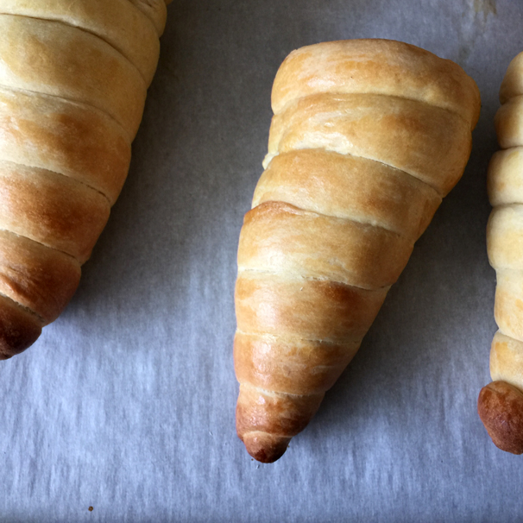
Q: Need to know how long the baked pastry cone at 337,216 is before moving on. Give it in mm.
A: 132 mm.
Q: What's the range from the camera to the browned pastry tip at 508,417? Give it in mm.
A: Somewhere near 226 mm.
Q: What's the distance from my viewpoint to the baked pastry cone at 337,216? Give it in mm.
A: The baked pastry cone at 337,216 sits about 227 mm away.
